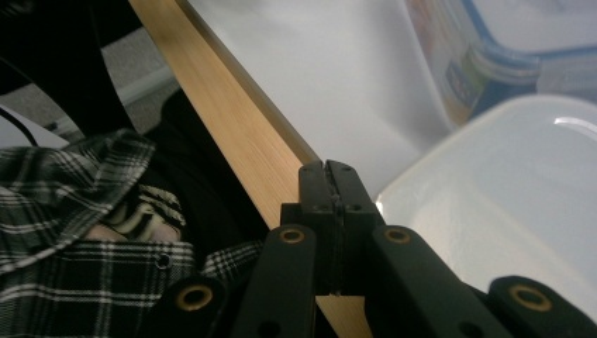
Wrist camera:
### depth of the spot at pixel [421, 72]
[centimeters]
22.8

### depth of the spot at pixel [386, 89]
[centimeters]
22.3

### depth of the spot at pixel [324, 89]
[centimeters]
23.1

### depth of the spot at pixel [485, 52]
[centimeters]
14.4

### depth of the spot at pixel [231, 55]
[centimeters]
26.5

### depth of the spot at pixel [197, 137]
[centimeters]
26.0

